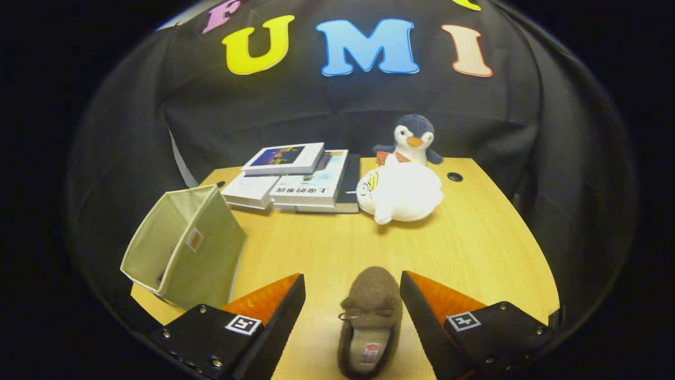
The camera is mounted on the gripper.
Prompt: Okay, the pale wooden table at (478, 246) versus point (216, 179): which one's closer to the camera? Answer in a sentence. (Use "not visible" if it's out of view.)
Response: Comparing the pale wooden table at (478, 246) and point (216, 179), the smaller distance from the camera belongs to the pale wooden table at (478, 246).

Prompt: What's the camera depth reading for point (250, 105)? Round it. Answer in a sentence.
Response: The depth at point (250, 105) is 70cm.

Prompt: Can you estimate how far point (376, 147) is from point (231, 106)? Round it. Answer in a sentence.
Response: In the real scene, point (231, 106) and point (376, 147) are separated by 67cm, point to point.

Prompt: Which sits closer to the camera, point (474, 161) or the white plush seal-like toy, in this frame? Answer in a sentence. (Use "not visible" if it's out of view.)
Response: Of point (474, 161) and the white plush seal-like toy, nearest the camera position is the white plush seal-like toy.

